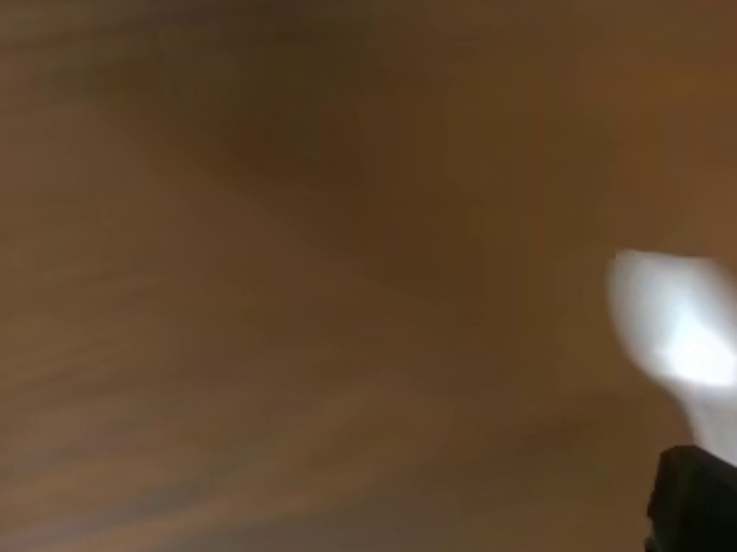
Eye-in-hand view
The camera sees the surface at (x=64, y=325) at a depth of 30.7 cm.
From the lens, the surface at (x=553, y=407) is about 33.8 cm away.
In this photo, of the surface at (x=144, y=381) and the surface at (x=488, y=61), the one closer to the camera is the surface at (x=144, y=381).
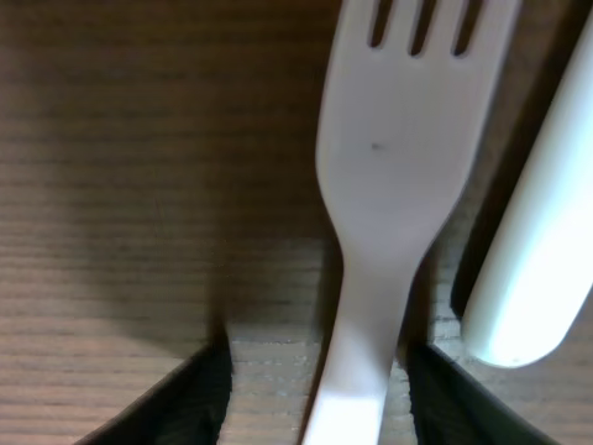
The camera sees the surface at (x=130, y=276) at a depth of 8.4 cm.
From the lens, the surface at (x=368, y=78) is about 6.2 cm away.
